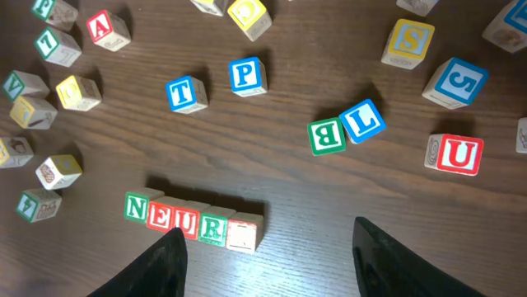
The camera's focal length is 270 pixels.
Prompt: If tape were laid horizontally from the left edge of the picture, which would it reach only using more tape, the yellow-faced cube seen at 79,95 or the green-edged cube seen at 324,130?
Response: the green-edged cube

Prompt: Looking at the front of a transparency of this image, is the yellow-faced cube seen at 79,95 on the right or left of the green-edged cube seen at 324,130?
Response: left

